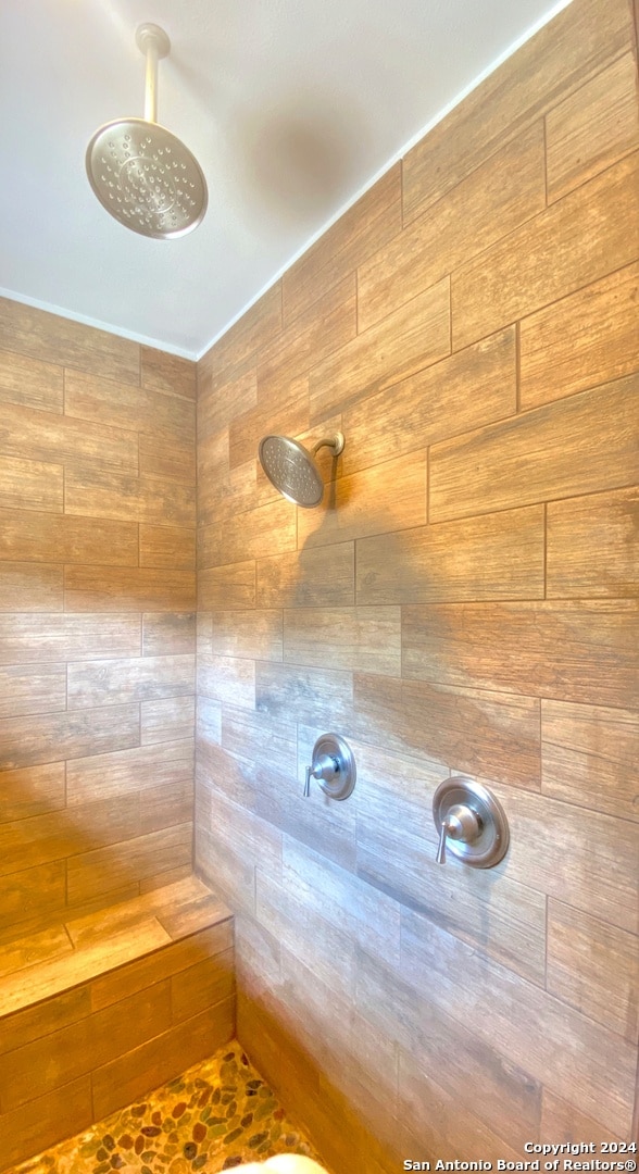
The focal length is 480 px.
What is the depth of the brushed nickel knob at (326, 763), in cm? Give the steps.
Edge pixels: (330, 733), (330, 799)
Physical span ≈ 15.6 cm
Span in the image = 799 − 733 = 66 px
Distance from the camera = focal length × physical span ÷ span in the image = 480 × 15.6 ÷ 66 = 113.5 cm
